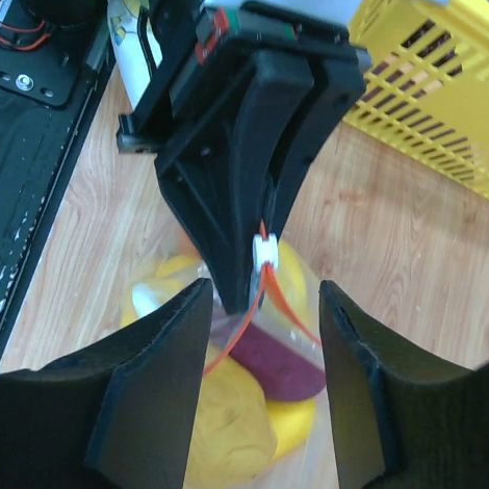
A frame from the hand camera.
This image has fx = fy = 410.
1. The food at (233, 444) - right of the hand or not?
no
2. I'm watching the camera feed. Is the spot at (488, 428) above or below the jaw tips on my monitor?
below
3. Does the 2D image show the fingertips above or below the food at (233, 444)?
above
